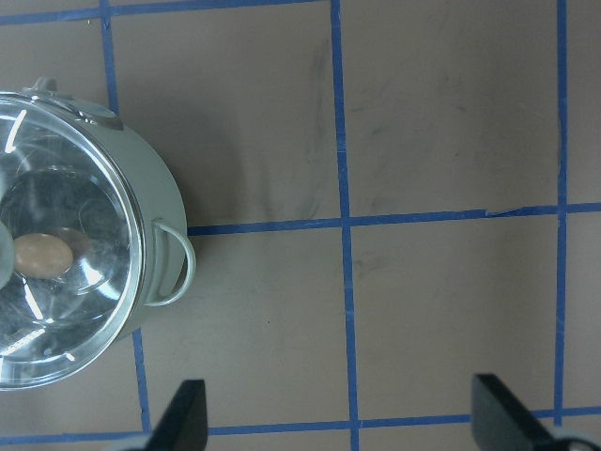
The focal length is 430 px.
Prompt: Give the depth of the lid at (69,227) relative to the camera.
Response: 439 mm.

Prompt: You're looking through the wrist camera. How would you move to aim straight at the lid at (69,227)?
Response: Left 249 mm, up 30 mm.

Prompt: what's the forward distance to the tan egg at (42,256) from the fingertips along the tool axis
Response: 257 mm.

Prompt: What lateral offset separates the tan egg at (42,256) from the gripper's fingertips?
Response: Left 261 mm.

